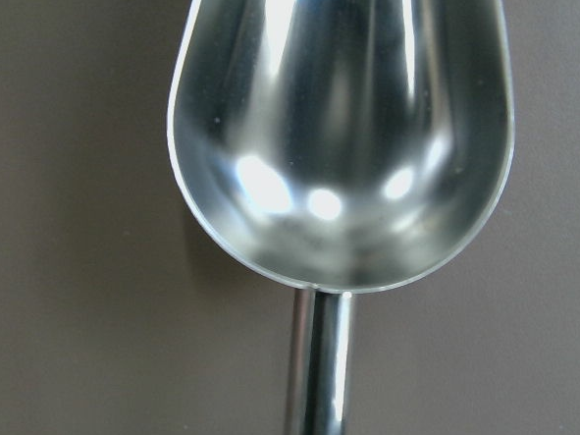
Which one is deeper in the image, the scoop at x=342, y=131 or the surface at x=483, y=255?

The surface at x=483, y=255.

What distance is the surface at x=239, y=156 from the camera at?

12.9 cm.

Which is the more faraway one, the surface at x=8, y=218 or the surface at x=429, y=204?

The surface at x=8, y=218.

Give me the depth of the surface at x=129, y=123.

16.8 cm.

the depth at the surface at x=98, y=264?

17.5 cm.

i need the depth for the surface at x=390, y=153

13.1 cm.

